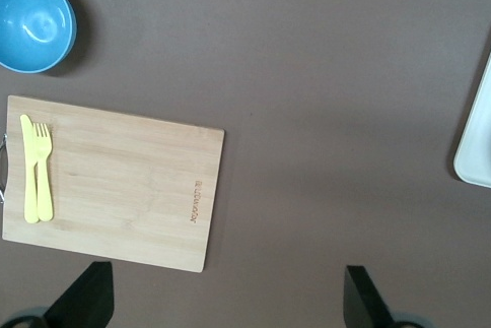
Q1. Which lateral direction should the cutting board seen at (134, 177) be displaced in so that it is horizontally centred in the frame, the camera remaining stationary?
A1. right

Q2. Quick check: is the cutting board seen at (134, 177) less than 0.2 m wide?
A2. No.

